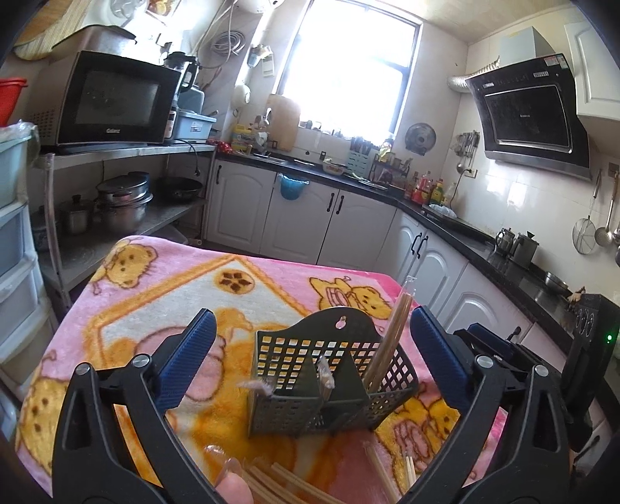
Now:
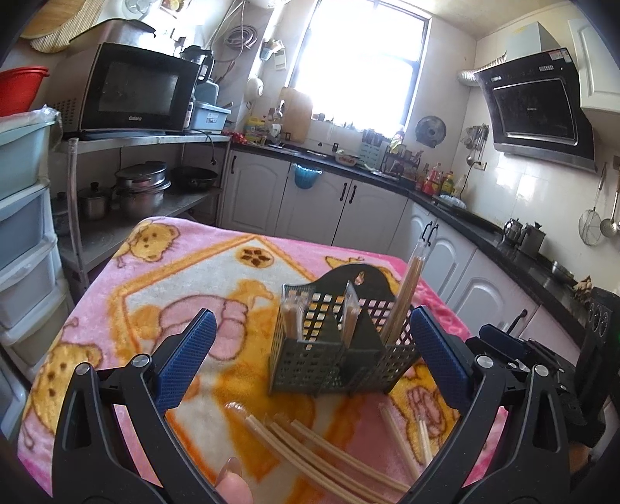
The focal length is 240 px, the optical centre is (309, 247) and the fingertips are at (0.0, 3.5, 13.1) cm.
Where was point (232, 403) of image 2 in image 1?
[211, 447]
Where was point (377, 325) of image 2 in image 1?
[361, 366]
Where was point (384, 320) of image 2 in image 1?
[368, 360]
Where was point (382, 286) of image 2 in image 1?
[365, 327]
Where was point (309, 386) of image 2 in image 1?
[290, 429]
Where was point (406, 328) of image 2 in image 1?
[392, 368]
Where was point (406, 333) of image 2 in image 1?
[392, 373]
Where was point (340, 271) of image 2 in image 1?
[320, 315]
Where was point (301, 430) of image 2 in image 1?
[282, 473]
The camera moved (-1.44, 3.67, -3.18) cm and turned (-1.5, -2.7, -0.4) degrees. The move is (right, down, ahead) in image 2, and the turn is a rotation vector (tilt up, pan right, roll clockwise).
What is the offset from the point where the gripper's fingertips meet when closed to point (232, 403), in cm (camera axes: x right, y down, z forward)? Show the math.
Match in image 1: (211, 447)
Lens distortion: too large to triangulate
Depth: about 22.2 cm
Right of the camera: about -8.8 cm
Down from the camera: about 18.0 cm
From the fingertips = (right, down, depth) - fingertips = (-8.8, 18.0, 22.2) - (0.0, 3.5, 13.1) = (-8.8, 14.5, 9.1) cm
Would closing now pinch that exact spot? no
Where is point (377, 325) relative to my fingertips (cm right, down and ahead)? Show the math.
Match in image 1: (361, 366)
Lens distortion: too large to triangulate
Depth: about 30.8 cm
Right of the camera: about 9.4 cm
Down from the camera: about 10.8 cm
From the fingertips = (right, down, depth) - fingertips = (9.4, 10.8, 30.8) - (0.0, 3.5, 13.1) = (9.4, 7.3, 17.7) cm
Would closing now pinch that exact spot? no
